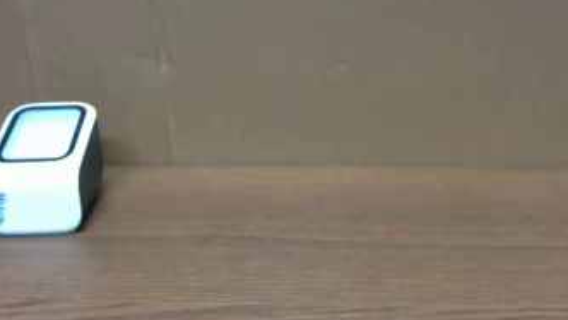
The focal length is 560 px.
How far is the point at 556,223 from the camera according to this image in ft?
1.642

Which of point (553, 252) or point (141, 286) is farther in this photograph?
point (553, 252)

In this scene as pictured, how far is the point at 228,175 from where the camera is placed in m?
0.621

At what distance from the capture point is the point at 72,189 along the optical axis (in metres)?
0.491

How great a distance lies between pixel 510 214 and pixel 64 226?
41.4 centimetres

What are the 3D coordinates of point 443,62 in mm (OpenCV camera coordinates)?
(167, -101, 579)

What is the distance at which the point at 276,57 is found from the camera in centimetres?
59.2

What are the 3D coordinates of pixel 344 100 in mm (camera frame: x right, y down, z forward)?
(66, -64, 604)

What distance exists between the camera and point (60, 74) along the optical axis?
24.40 inches

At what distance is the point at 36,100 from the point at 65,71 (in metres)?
0.052

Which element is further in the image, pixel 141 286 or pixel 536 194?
pixel 536 194

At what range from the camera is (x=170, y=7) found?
0.581 meters

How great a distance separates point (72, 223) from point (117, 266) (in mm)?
77

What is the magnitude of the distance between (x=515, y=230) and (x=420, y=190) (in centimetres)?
10.8

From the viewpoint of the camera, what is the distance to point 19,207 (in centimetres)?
49.2

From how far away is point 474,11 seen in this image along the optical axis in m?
0.557

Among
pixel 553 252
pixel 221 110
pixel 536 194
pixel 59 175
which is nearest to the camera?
pixel 553 252

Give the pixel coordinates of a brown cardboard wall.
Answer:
(437, 21)
